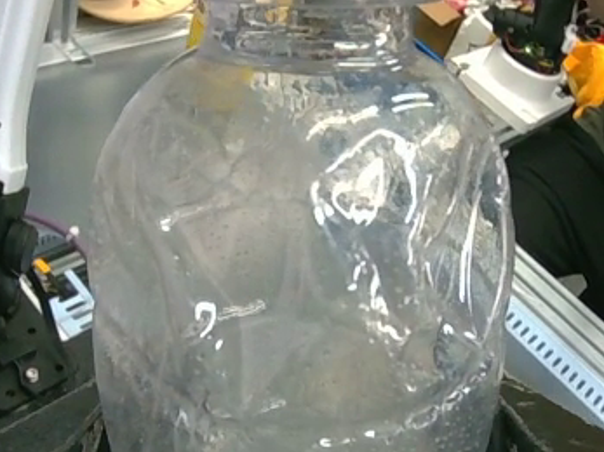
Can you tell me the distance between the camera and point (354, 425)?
0.298 feet

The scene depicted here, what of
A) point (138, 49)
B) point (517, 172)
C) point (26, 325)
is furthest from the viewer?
point (517, 172)

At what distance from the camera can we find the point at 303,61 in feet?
0.287

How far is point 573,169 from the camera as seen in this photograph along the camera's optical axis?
98.8 cm

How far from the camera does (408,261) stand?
9.0cm

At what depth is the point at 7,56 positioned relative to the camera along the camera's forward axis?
41.8cm

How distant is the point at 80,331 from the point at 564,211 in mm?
690

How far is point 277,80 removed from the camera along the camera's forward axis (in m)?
0.089

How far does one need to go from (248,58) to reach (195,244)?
0.083 ft

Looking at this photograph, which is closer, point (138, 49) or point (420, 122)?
point (420, 122)

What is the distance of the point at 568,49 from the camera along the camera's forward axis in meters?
0.957

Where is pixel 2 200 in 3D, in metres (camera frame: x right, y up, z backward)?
(-0.190, 0.016, -0.436)

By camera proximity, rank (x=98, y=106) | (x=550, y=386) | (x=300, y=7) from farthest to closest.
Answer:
(x=98, y=106) → (x=550, y=386) → (x=300, y=7)

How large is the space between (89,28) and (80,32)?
1.5 centimetres

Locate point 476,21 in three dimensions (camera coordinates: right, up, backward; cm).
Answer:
(61.5, 72.1, -241.3)

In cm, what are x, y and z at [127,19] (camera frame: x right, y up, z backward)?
(-21.4, 25.4, -85.1)

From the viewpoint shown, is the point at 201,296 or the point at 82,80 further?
the point at 82,80

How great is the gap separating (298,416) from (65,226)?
581mm

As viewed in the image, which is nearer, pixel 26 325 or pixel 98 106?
pixel 26 325

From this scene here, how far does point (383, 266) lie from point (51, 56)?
2.561 ft

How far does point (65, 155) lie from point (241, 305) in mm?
651

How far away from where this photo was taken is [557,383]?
0.108 meters

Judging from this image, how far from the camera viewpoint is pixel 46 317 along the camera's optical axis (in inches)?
21.91
